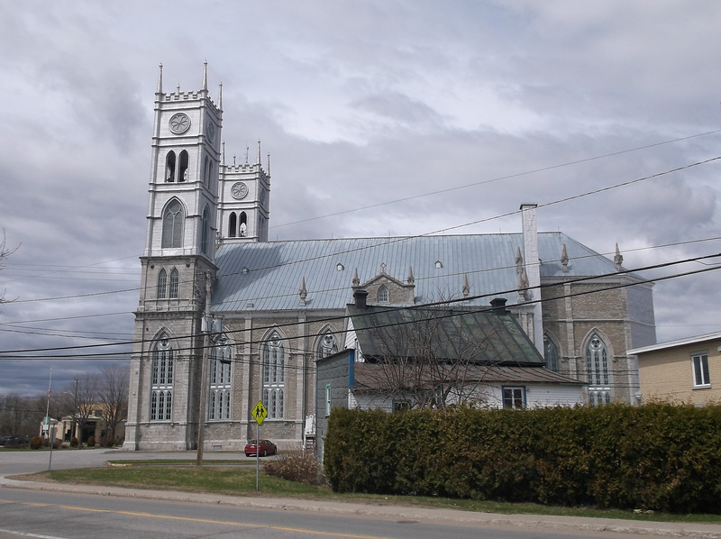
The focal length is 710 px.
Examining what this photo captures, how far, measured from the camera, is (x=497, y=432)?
19438mm

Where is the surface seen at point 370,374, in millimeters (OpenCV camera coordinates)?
(403, 4080, 27750)

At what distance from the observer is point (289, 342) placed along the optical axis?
5638cm

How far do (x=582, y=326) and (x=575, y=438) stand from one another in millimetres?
35466

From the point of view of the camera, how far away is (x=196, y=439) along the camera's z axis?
54.0 metres

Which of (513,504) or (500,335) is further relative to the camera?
(500,335)

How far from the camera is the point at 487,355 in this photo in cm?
3120

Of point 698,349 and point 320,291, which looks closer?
point 698,349

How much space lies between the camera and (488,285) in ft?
181

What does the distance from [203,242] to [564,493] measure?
147ft

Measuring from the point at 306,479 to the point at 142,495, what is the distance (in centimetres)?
656

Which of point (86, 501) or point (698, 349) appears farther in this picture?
point (698, 349)

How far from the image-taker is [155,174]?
2317 inches

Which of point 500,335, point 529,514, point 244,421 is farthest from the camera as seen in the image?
point 244,421

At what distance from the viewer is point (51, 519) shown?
1493 centimetres

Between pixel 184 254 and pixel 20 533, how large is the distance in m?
44.6

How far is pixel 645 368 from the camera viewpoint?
31.0m

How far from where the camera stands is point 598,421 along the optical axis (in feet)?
59.7

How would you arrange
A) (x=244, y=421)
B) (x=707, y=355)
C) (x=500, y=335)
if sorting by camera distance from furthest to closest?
(x=244, y=421), (x=500, y=335), (x=707, y=355)

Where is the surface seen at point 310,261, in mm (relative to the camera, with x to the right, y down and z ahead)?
(-4299, -658, 61375)

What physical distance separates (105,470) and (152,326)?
88.1ft

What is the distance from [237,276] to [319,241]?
8125mm

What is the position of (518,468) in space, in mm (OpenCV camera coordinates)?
(4187, 5261, 18906)
